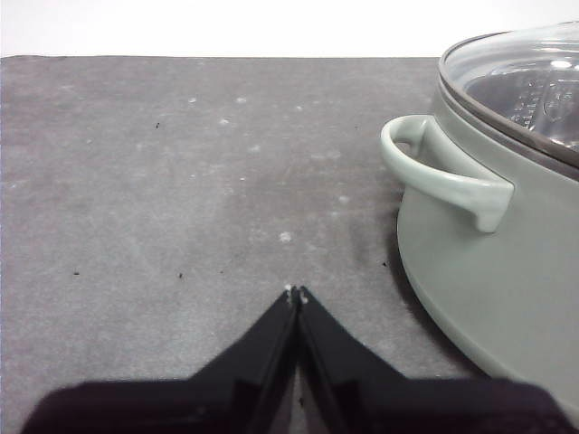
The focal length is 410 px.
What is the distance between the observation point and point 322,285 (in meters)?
0.293

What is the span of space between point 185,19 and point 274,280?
57.0 centimetres

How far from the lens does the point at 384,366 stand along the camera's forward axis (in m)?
0.082

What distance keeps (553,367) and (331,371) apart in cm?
14.9

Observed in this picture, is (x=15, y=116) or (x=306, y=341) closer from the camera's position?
(x=306, y=341)

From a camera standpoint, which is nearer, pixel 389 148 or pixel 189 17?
pixel 389 148

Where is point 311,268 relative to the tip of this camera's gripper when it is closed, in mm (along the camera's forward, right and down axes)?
(173, 12, 12)

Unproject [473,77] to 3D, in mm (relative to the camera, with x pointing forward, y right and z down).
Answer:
(267, 115, -91)

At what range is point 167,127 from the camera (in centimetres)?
49.2

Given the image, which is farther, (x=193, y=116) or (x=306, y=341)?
(x=193, y=116)

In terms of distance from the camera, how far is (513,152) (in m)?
0.170

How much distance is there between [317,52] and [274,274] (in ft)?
1.787

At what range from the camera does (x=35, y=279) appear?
290mm

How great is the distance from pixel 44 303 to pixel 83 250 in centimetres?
5.3

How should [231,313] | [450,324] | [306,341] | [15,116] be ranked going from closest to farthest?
[306,341]
[450,324]
[231,313]
[15,116]

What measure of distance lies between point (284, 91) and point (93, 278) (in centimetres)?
39.8

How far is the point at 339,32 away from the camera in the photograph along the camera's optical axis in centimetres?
71.0

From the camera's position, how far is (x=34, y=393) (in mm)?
224

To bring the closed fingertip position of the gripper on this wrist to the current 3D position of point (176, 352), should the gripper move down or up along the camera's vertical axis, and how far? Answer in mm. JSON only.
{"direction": "down", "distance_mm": 54}

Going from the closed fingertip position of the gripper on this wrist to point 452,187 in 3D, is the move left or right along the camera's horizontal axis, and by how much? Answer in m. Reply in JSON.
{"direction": "right", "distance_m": 0.068}

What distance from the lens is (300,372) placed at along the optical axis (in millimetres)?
118

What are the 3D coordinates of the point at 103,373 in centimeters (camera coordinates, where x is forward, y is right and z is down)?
(23.4, -10.9, 8.9)

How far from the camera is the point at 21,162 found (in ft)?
1.372

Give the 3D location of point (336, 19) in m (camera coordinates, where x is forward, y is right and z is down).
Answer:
(0.698, 0.069, -0.336)

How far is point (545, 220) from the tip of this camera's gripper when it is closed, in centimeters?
10.7

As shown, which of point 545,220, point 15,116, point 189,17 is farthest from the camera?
point 189,17

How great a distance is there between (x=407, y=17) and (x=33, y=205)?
630mm
